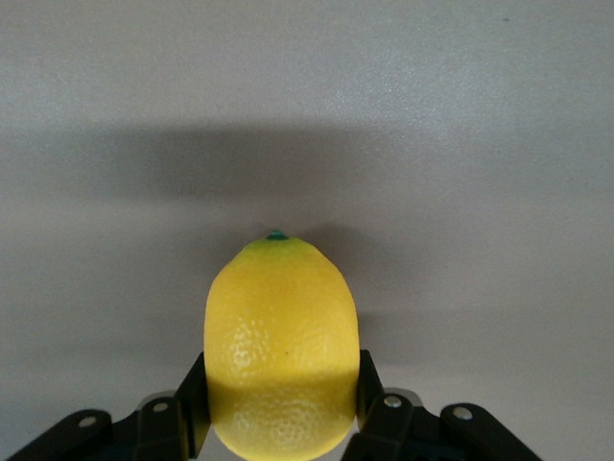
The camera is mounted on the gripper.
> Tell me if the spot at pixel [262, 190] is beyond 10 centimeters from the camera.
Yes.
> is the spot at pixel [209, 370] closer than 6 centimeters to the camera
No.
> Distance between the spot at pixel [209, 370] and the spot at pixel [504, 142] please
(in cm)
13.9
> Tell me if the spot at pixel [109, 250] is farther away than the spot at pixel [135, 47].
Yes.
